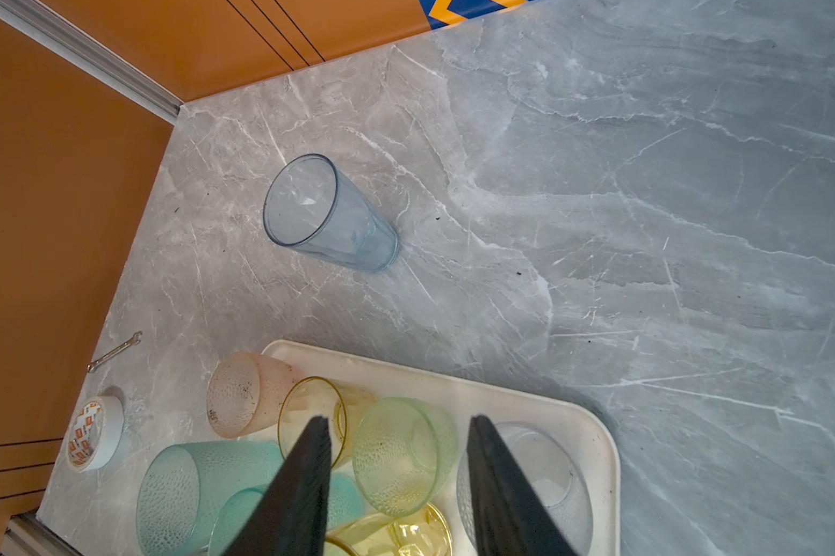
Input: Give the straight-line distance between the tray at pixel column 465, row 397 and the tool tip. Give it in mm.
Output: 263
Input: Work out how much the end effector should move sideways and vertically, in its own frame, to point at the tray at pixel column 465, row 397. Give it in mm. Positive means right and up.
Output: 59, -192
